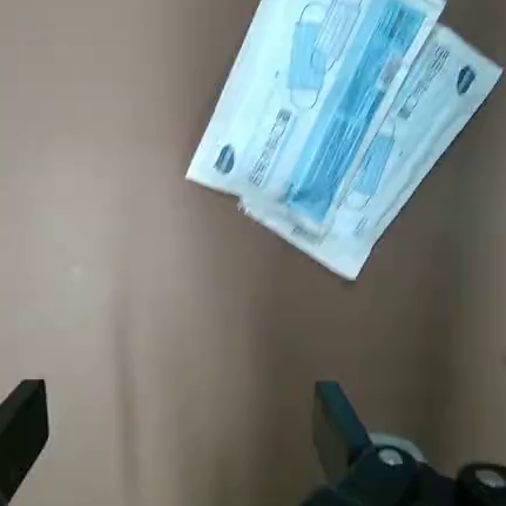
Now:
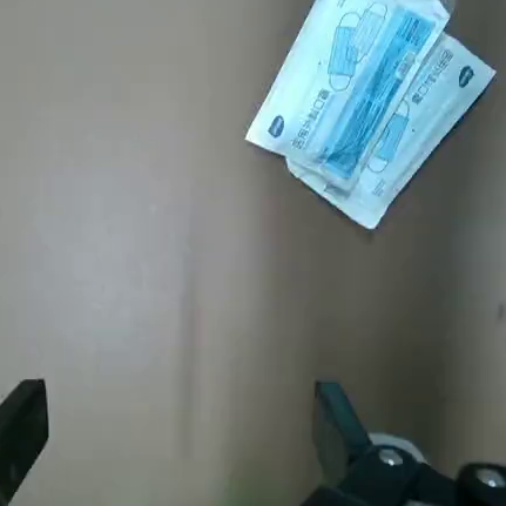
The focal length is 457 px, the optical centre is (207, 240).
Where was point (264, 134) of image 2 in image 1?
[210, 170]
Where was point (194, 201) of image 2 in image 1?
[127, 258]
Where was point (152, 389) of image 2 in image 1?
[99, 476]
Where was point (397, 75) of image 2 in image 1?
[379, 85]
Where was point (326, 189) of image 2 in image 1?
[294, 233]
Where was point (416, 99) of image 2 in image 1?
[403, 113]
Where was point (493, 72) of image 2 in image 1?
[500, 71]
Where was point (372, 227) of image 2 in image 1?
[353, 276]
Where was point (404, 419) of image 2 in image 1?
hidden
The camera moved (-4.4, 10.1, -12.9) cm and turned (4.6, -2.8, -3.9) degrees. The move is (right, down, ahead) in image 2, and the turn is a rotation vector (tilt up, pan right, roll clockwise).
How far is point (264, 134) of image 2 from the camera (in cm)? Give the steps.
In image 1: (210, 170)
Lens distortion: small
With the camera's turn undone = (210, 170) rotated by (-4.6, 2.8, 3.9) degrees = (236, 208)
Parallax in y = 208 − 134 = 74 px
Pixels from centre = 208 − 240 = -32 px
Depth = (focal length × move down − pixels from centre × move ahead) / parallax = (457 × 10.1 − (-32) × (-12.9)) / 74 = (4615.7 − 412.8) / 74 = 4202.9 / 74 = 56.8 cm
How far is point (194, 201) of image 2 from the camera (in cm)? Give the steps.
In image 1: (127, 258)
Lens distortion: small
With the camera's turn undone = (127, 258) rotated by (-4.6, 2.8, 3.9) degrees = (147, 290)
Parallax in y = 290 − 201 = 89 px
Pixels from centre = 290 − 240 = 50 px
Depth = (focal length × move down − pixels from centre × move ahead) / parallax = (457 × 10.1 − 50 × (-12.9)) / 89 = (4615.7 − (-645)) / 89 = 5260.7 / 89 = 59.1 cm
